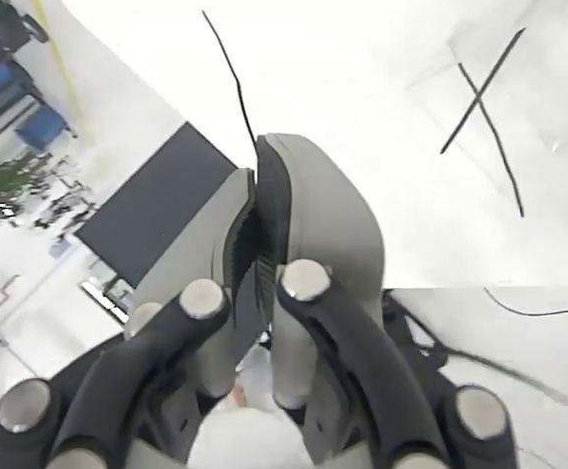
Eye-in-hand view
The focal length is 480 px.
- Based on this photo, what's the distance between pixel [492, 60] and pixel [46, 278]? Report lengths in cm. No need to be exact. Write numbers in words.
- five hundred fifty-nine centimetres
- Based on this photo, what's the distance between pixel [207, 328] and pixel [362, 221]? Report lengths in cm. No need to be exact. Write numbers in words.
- four centimetres
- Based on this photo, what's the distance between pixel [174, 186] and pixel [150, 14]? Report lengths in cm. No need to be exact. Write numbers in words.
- one hundred twenty-five centimetres
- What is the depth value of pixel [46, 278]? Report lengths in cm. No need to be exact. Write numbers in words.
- five hundred twelve centimetres
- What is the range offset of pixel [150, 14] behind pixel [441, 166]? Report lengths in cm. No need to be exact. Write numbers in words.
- ten centimetres
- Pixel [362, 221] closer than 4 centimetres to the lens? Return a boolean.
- false
